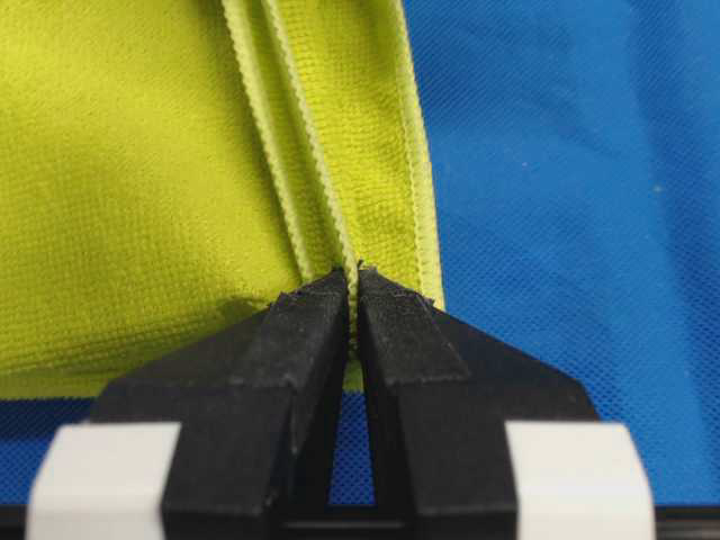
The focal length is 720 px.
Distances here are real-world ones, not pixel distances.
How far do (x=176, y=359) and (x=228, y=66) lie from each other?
0.287 ft

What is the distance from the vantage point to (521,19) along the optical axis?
0.568 feet

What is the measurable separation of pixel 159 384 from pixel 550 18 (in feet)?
0.441

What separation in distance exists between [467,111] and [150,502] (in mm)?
127

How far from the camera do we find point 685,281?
15.9cm

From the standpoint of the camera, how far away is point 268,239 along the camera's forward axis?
0.496 feet

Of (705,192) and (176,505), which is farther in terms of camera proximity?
(705,192)

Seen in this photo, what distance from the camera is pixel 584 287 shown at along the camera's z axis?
0.525 feet

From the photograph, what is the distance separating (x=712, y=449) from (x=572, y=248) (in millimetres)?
52

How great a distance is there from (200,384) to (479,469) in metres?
0.035

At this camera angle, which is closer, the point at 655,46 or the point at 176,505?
the point at 176,505

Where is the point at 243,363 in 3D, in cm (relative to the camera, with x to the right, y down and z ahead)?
(-1.3, 1.3, 9.2)

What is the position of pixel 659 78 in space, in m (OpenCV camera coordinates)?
(0.074, -0.045, 0.169)

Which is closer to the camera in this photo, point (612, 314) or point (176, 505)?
point (176, 505)

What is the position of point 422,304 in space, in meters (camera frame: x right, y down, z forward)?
(0.013, 0.007, 0.128)

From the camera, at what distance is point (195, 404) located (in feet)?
0.266

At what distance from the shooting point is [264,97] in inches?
6.25

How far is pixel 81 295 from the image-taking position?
13.9 centimetres

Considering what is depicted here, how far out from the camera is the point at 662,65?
0.170 meters

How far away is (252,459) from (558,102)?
12.8 cm

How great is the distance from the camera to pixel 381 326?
114 millimetres
